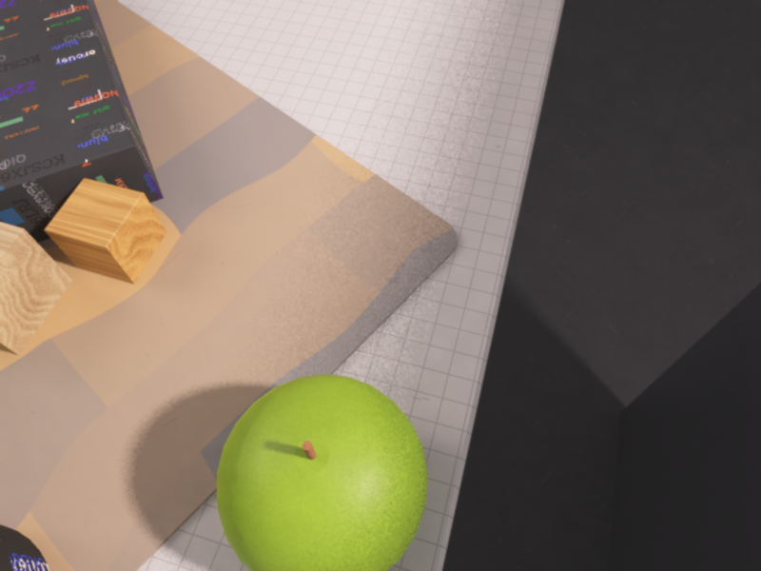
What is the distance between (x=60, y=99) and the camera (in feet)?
0.86

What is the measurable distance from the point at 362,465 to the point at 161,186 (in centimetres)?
19.2

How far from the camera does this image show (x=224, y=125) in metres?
0.30

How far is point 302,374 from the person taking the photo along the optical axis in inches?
9.03

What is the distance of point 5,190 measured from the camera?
23.6 cm

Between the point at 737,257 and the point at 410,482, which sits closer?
the point at 410,482

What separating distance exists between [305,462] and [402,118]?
20.8cm

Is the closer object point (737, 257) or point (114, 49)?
point (114, 49)

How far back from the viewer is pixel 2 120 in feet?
0.84

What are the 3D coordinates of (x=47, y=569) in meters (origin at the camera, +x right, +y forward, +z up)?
(-0.111, 0.188, -0.094)

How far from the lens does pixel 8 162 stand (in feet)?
0.80

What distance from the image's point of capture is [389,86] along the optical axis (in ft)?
1.05

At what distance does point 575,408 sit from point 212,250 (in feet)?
2.55

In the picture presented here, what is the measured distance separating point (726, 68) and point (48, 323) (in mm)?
1506

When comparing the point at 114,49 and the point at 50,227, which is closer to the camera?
the point at 50,227

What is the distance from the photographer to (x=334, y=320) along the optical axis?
242 mm

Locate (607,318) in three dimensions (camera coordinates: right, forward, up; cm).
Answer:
(39.4, 98.3, -5.7)
